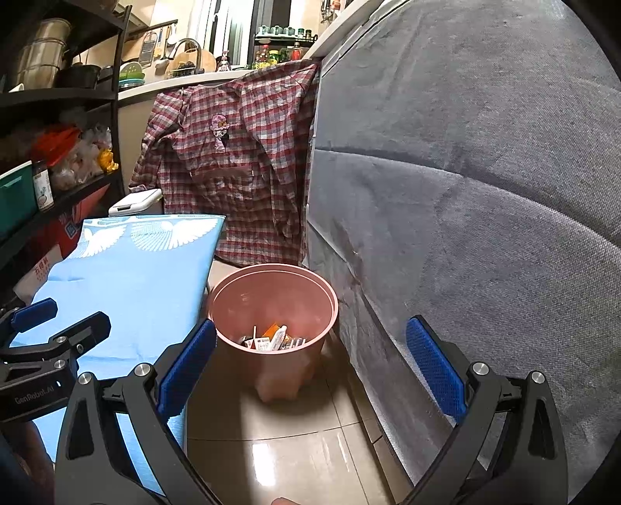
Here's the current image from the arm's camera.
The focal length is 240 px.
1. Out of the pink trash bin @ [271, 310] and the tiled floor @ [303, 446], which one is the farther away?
The pink trash bin
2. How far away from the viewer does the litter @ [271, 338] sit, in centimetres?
Around 56.2 cm
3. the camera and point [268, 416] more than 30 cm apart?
Yep
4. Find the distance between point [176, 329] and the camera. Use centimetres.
Around 28.4 cm
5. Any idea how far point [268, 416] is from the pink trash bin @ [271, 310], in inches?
Around 10.6 in
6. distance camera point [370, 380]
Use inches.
Around 12.4 in
